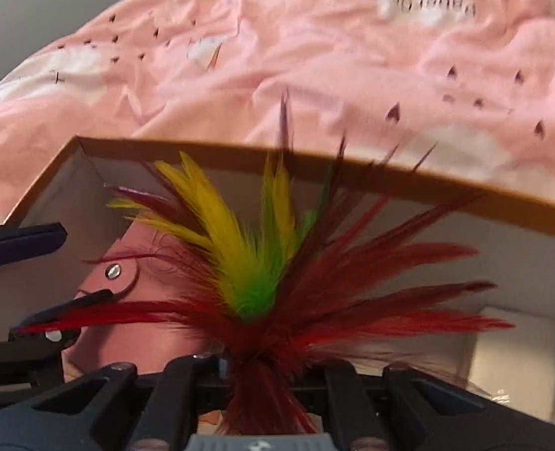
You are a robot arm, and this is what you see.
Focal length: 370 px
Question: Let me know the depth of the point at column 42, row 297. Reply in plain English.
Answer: It's about 18.2 centimeters away.

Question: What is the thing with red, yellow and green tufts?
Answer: It is a bunch of colourful feathers.

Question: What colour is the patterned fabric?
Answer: The patterned fabric is mainly pink.

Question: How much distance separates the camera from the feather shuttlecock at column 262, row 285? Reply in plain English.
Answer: It's about 12.2 centimeters away.

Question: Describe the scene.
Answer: A black gripper is at the bottom of the view, in front of a bunch of bright feathers. Behind them is an open box with a pink item inside, and patterned fabric lies beyond the box.

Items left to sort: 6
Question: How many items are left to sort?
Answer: There are 6 items left to sort.

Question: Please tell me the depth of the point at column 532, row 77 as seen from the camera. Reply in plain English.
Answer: It's about 31.3 centimeters away.

